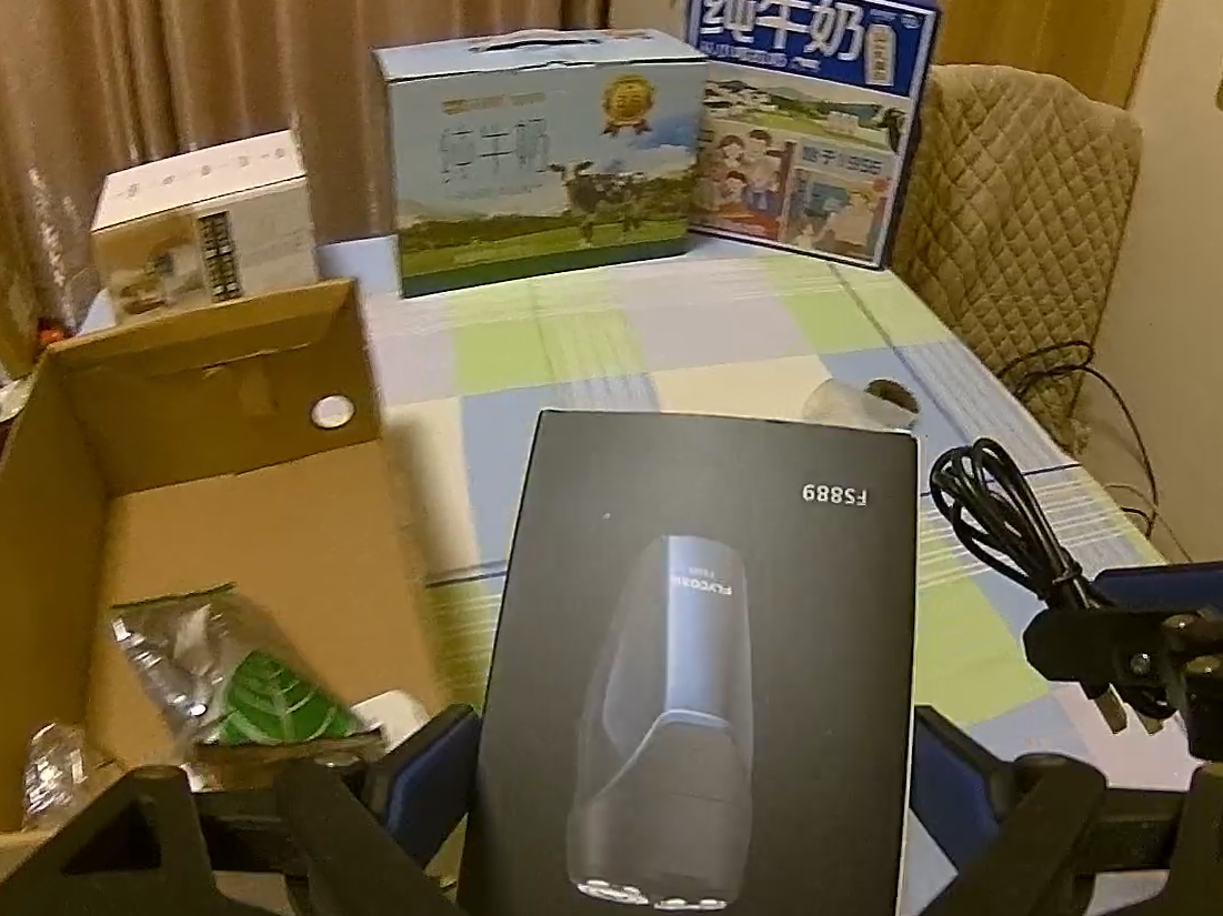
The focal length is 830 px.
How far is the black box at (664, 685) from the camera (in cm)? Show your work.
Physical span ≈ 7.5 cm
Edges: (490, 678), (909, 697)
Span in the image = √((909 - 490)² + (697 - 678)²) = 419 px
Distance = focal length · physical span / span in the image = 830 · 7.5 / 419 = 14.9 cm
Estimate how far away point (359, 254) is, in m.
0.732
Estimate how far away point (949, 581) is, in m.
0.512
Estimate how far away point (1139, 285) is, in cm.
102.4
